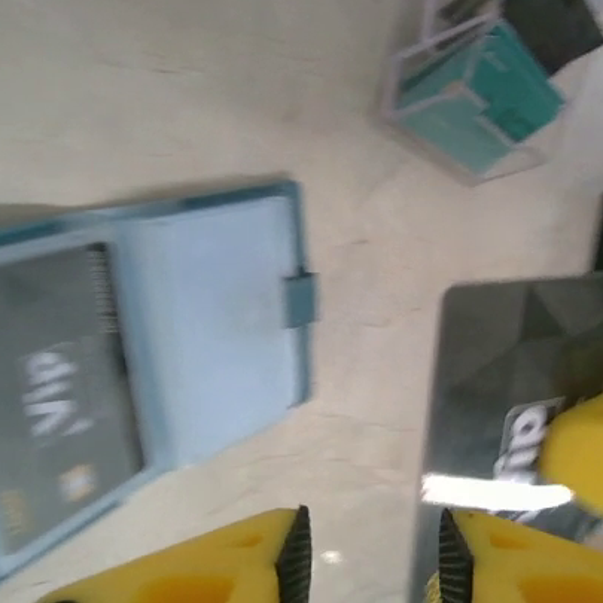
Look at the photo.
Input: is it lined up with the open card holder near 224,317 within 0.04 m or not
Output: no
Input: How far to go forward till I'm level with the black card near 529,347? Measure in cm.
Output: Still 3.4 cm.
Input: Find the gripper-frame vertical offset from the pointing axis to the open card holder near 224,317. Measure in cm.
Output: It's 2.4 cm down.
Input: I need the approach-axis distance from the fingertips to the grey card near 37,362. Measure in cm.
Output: Around 7.9 cm to go.
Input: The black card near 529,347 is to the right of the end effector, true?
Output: yes
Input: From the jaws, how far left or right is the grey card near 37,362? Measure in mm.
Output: Should be 98 mm left.
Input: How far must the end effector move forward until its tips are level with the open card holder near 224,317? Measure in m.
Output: Approx. 0.131 m.
